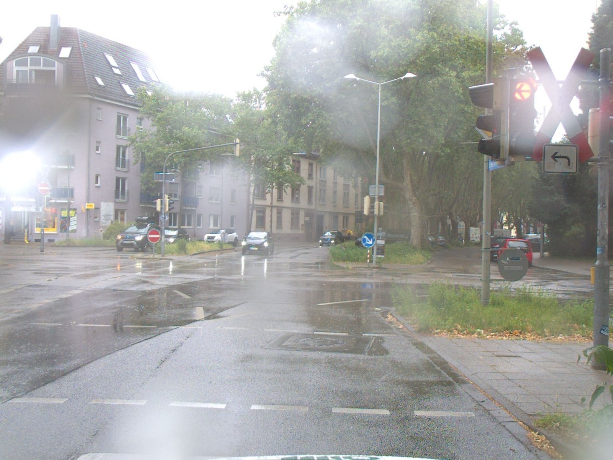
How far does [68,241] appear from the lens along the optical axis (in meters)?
44.6

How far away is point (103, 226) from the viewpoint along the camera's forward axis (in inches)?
2128

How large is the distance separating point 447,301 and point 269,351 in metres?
4.52

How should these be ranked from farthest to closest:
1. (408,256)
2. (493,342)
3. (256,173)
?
(256,173), (408,256), (493,342)

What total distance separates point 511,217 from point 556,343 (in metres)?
2.36

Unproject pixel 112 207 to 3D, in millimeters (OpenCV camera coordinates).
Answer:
(-17293, -1919, 54816)

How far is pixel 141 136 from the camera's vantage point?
52.1 meters

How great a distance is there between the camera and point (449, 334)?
30.1 ft

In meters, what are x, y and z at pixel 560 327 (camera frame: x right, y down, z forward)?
(3.84, 1.42, 9.44)

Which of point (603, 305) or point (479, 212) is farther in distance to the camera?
point (603, 305)

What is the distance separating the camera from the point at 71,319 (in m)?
9.82

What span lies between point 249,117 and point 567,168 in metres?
58.2

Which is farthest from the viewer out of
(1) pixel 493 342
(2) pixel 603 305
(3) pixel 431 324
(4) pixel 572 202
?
(4) pixel 572 202

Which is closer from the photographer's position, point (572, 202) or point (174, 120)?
point (572, 202)

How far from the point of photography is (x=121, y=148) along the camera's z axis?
5581cm

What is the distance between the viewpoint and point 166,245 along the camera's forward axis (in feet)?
119

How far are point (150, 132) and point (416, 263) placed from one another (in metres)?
31.9

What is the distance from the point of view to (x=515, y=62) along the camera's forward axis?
7.07m

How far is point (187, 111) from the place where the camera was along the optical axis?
63.8m

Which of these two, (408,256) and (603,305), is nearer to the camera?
(603,305)

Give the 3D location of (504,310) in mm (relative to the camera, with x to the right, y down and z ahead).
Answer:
(3336, 1289, 10500)

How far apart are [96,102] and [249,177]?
23.3 m

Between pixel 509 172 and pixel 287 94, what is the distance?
28729 mm
